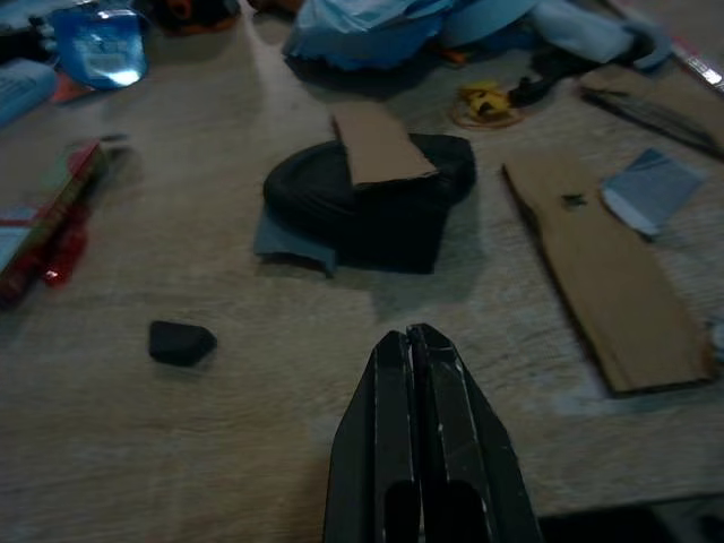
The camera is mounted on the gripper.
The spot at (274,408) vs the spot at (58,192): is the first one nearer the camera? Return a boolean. true
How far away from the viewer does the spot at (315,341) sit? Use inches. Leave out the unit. 8.6
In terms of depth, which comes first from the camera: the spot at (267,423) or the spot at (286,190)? spot at (267,423)
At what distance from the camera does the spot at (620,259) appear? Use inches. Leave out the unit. 8.3
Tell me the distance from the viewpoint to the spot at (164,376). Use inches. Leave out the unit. 8.6
